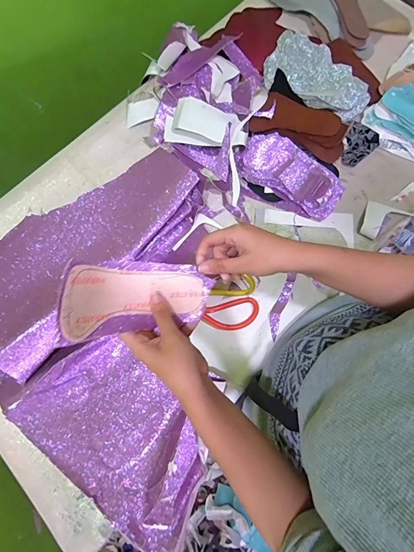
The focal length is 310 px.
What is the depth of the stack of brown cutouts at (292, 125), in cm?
61.2
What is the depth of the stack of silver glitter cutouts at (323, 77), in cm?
62.8
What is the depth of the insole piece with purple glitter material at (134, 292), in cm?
34.4
